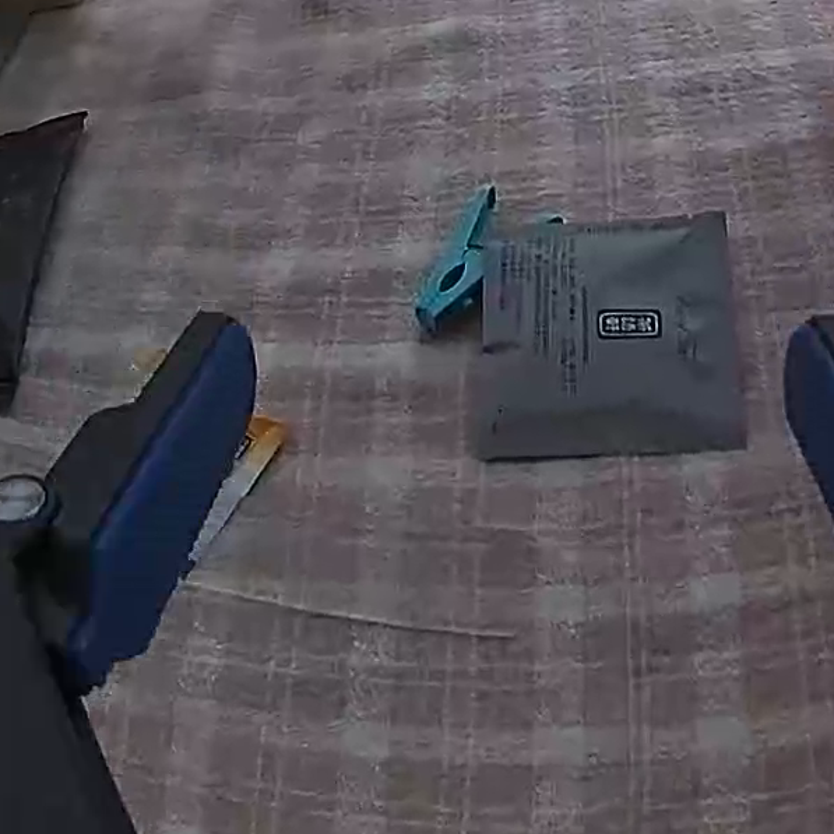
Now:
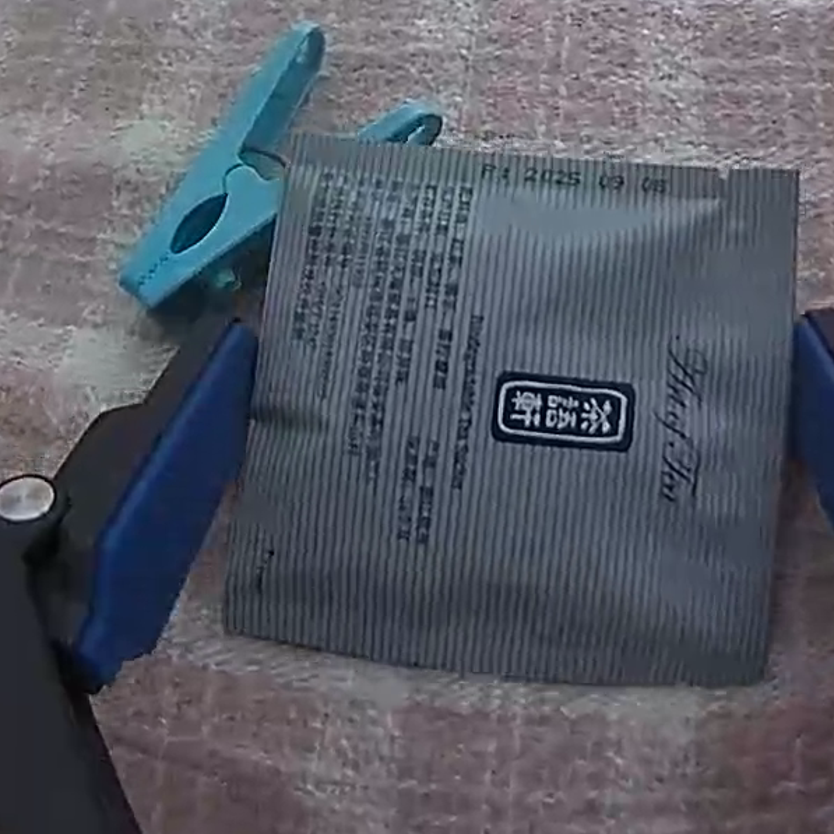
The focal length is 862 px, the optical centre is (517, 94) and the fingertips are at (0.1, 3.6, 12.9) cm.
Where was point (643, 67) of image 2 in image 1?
[659, 187]
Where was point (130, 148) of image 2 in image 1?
[396, 257]
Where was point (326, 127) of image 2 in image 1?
[501, 227]
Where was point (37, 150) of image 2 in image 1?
[340, 264]
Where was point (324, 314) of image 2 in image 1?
[514, 297]
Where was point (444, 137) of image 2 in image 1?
[562, 224]
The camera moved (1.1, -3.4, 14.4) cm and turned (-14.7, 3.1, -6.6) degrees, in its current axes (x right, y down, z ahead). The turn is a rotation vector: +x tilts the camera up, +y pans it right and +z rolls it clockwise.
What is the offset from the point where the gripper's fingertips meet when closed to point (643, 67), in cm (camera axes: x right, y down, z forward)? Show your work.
In image 1: (659, 187)
Lens distortion: small
Corrected for the turn = (659, 187) rotated by (14.7, -3.1, 6.6) degrees = (613, -22)
Disparity in y = -22 - 67 = -89 px
Pixels from centre = -22 - 94 = -116 px
Depth = (focal length · move down - pixels from centre · move ahead) / disparity = (862 · (-3.4) - (-116) · 14.4) / (-89) = (-2930.8 - (-1670.4)) / (-89) = -1260.4 / (-89) = 14.2 cm
Right of the camera = (x - centre x) · depth / focal length = (643 - 517) · 14.2 / 862 = 2.1 cm
Down from the camera = (y - centre y) · depth / focal length = (67 - 94) · 14.2 / 862 = -0.4 cm
Offset = (right, down, depth) - fingertips = (2.1, -0.4, 14.2) - (0.1, 3.6, 12.9) = (2.0, -4.0, 1.3) cm
Between the fingers? no
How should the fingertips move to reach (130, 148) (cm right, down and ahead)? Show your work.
In image 1: (396, 257)
Lens distortion: too large to triangulate
Depth ≈ 14.1 cm
Right of the camera ≈ -6.8 cm
Down from the camera ≈ 1.0 cm
Offset = (right, down, depth) - fingertips = (-6.8, 1.0, 14.1) - (0.1, 3.6, 12.9) = (-6.9, -2.6, 1.2) cm
Between the fingers? no
